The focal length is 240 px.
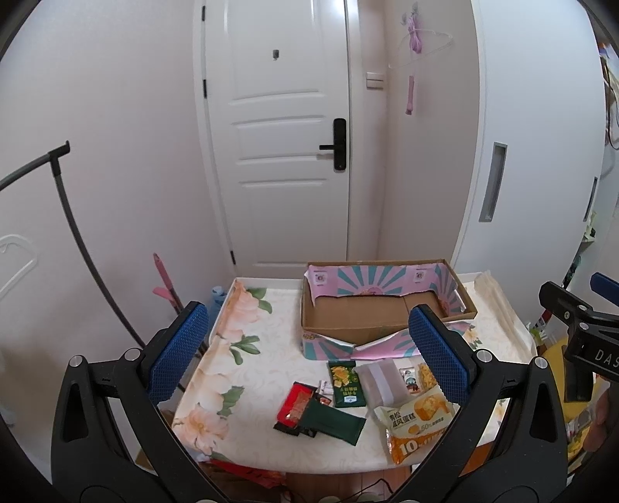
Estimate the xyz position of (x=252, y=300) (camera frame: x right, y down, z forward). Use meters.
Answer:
(-0.138, 0.152, 0.543)

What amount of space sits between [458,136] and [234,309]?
0.668 m

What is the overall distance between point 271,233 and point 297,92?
0.825 meters

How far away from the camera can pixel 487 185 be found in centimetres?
43.0

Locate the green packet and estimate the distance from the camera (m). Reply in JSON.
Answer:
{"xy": [345, 383], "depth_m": 0.339}

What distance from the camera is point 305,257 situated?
4.972 feet

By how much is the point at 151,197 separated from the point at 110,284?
0.391 metres

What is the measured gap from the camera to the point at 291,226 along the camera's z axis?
55.36 inches

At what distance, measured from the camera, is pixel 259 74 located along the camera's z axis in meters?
0.981

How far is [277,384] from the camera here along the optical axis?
35.5 cm

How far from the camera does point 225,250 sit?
4.916 feet

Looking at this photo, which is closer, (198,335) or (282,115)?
(198,335)

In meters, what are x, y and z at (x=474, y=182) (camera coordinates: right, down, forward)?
(0.368, -0.119, 0.431)

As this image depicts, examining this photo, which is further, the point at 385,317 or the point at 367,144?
the point at 367,144

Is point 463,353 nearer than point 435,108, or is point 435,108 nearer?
point 463,353

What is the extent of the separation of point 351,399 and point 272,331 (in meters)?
0.217

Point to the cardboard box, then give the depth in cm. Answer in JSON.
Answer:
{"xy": [383, 310], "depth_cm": 49.0}

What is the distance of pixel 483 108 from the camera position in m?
0.344

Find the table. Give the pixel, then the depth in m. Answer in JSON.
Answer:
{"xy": [248, 329], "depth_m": 0.465}

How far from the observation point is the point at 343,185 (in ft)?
4.143
